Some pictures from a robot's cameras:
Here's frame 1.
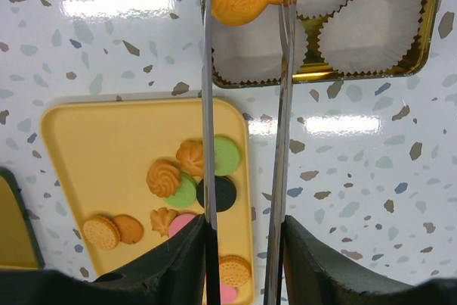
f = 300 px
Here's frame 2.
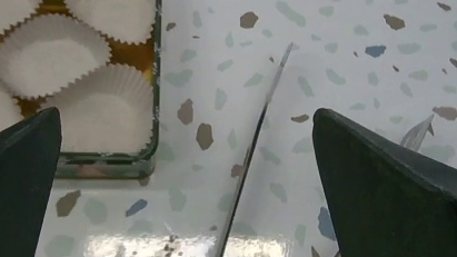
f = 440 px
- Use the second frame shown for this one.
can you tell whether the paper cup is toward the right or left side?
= left
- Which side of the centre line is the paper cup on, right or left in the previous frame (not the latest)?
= right
